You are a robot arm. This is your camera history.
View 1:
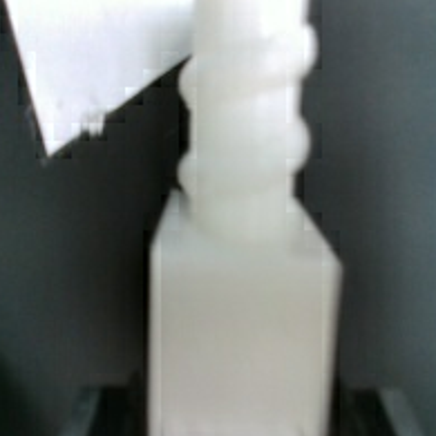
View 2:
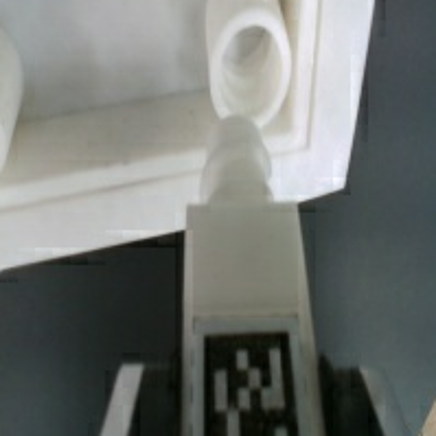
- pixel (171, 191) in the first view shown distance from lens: 8 cm
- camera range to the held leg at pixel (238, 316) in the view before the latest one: 5 cm
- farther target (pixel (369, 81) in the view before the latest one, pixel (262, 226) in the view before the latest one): pixel (369, 81) in the view before the latest one
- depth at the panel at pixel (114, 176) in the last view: 16 cm
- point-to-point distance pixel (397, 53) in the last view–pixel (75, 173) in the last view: 16 cm
